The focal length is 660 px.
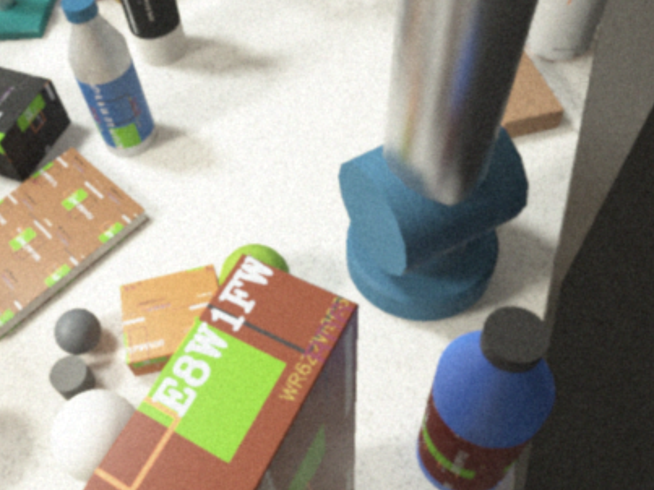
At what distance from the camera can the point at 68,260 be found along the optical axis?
1.907 feet

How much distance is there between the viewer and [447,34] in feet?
1.129

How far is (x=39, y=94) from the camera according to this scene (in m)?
0.637

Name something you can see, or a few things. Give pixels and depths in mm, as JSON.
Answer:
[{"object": "bottle", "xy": [107, 78], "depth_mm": 581}]

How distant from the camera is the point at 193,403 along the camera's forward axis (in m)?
0.224

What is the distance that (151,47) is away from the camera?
0.721 meters

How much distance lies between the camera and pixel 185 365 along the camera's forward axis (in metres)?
0.232

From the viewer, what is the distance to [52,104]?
26.01 inches
